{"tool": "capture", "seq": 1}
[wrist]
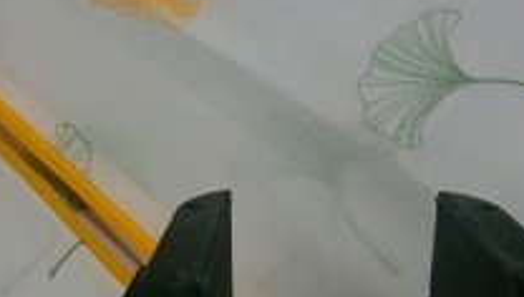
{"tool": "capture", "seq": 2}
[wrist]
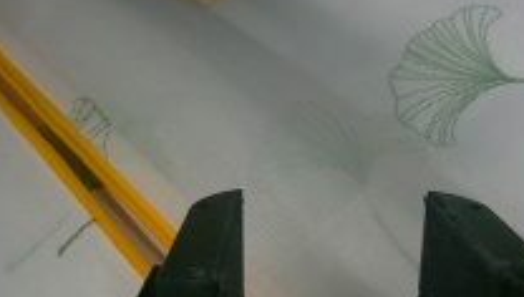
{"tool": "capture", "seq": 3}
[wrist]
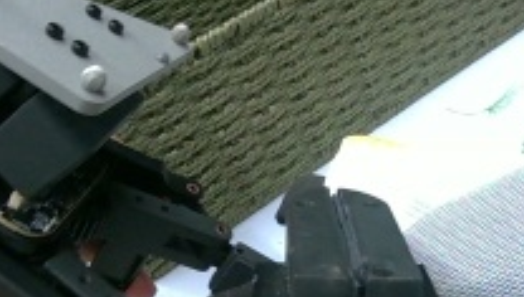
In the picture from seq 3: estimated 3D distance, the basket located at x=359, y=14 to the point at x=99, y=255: 21.4 cm
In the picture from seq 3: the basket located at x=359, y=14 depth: 33.3 cm
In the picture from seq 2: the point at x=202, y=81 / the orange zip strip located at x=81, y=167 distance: 4.8 cm
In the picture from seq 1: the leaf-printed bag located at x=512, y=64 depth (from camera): 17.3 cm
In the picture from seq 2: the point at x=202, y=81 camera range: 18.5 cm
